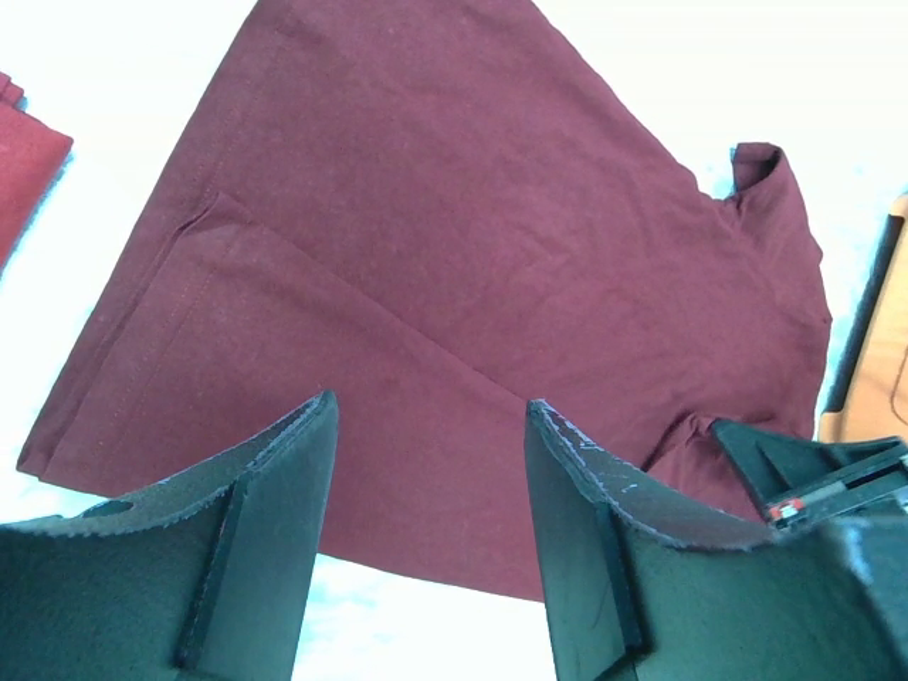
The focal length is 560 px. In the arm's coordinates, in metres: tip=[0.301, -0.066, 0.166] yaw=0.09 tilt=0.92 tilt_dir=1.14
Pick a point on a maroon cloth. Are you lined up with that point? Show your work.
Maroon cloth: pixel (412, 213)
Spot straight below the gripper: (273, 347)
Gap right in the picture ~ 0.077 m
Gap up in the picture ~ 0.070 m
Picture right, in the arm's axes = (cos(yaw), sin(yaw)) = (cos(0.09), sin(0.09)) = (0.996, 0.090)
Picture up, in the arm's axes = (-sin(yaw), cos(yaw)) = (-0.090, 0.996)
Move = gap right * picture right + gap up * picture up = 0.077 * (0.996, 0.090) + 0.070 * (-0.090, 0.996) = (0.070, 0.077) m
Goal = tip + move = (0.301, -0.066) + (0.070, 0.077) = (0.371, 0.011) m
Length of the move = sqrt(0.070**2 + 0.077**2) = 0.104 m
Lined up (within 0.02 m)? 0.104 >= 0.02, so no
